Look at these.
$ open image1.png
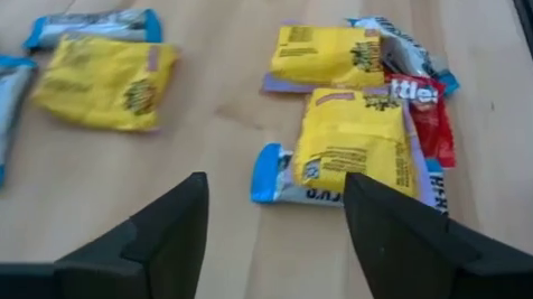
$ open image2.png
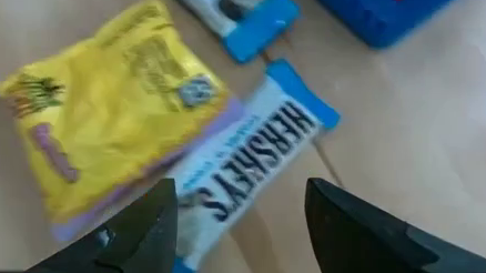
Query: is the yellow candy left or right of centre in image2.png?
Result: left
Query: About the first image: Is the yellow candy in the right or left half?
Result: right
